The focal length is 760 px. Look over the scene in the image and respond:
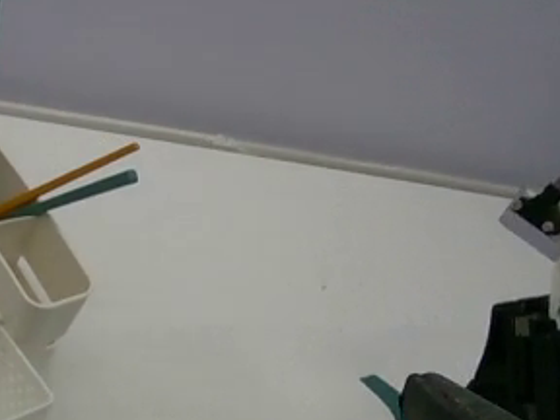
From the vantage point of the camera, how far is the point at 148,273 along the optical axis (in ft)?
2.050

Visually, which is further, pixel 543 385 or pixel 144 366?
pixel 144 366

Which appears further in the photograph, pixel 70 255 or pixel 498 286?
pixel 498 286

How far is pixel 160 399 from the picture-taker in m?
0.533

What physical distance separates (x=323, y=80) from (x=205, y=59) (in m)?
0.134

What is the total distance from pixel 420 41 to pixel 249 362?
16.13 inches

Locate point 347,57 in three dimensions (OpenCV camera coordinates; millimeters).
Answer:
(67, -154, 815)

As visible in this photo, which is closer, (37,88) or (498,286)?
(37,88)

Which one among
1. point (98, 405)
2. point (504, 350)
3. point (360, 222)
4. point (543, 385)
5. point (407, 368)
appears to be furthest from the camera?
point (360, 222)

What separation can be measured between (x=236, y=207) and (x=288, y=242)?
6.1 cm

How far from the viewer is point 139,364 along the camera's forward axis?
1.799 ft

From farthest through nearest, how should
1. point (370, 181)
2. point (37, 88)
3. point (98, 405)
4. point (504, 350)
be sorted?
point (370, 181), point (37, 88), point (98, 405), point (504, 350)

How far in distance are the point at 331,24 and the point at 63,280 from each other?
457mm

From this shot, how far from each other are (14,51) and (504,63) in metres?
0.521

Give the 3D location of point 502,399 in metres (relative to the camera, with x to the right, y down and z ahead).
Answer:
(0.114, 0.098, 0.393)

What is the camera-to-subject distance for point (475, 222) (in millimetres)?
913

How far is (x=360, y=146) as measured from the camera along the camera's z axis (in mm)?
914

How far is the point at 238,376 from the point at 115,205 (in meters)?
0.199

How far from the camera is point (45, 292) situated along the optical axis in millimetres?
424

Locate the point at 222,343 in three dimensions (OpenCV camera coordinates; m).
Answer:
(-0.046, 0.106, 0.599)

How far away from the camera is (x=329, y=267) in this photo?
73.3 cm

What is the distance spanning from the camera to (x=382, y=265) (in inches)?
30.32

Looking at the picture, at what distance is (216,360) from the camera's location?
0.583 metres
